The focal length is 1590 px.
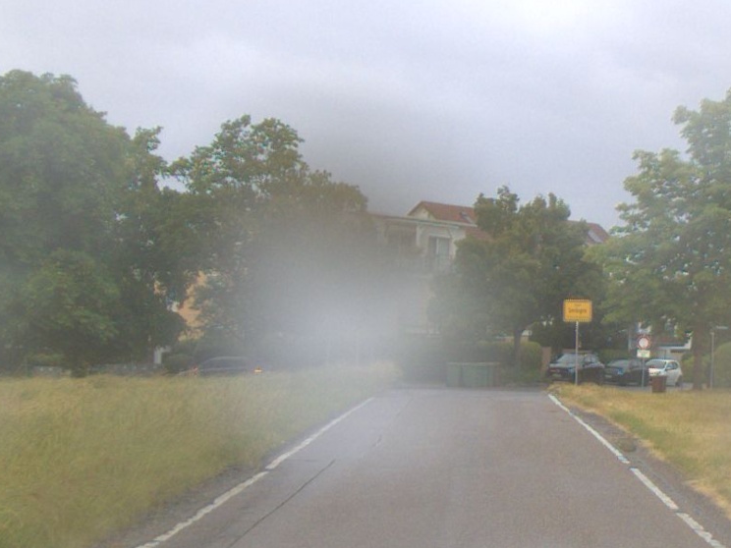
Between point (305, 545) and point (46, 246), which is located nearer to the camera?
point (305, 545)

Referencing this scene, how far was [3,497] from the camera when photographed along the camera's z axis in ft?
36.5

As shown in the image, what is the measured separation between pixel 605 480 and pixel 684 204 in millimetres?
36599

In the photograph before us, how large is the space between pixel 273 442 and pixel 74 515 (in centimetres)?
1352

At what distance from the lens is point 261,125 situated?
60.9m

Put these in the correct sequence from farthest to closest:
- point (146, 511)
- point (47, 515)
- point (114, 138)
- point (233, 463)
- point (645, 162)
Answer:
point (114, 138)
point (645, 162)
point (233, 463)
point (146, 511)
point (47, 515)

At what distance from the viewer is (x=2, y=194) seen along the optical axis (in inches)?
2130

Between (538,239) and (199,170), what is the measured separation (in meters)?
21.6

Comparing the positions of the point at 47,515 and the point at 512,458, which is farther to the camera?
the point at 512,458

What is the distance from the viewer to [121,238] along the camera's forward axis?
65739 mm

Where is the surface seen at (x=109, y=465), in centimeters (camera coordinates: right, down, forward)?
(-232, 166, 1475)

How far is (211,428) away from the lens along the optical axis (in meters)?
19.9

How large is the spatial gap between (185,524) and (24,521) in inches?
155

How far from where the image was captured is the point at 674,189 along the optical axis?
53.0 meters

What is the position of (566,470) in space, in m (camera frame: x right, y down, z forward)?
(2.42, 2.26, 18.91)

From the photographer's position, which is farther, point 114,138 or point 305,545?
point 114,138

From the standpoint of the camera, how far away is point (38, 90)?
2185 inches

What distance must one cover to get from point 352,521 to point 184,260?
176ft

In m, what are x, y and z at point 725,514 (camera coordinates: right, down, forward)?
(3.40, 2.17, 14.72)

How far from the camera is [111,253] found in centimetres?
6244

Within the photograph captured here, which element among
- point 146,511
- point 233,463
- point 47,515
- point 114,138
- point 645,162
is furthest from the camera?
point 114,138

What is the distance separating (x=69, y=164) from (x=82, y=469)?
4311cm

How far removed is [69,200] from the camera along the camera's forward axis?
5513 cm
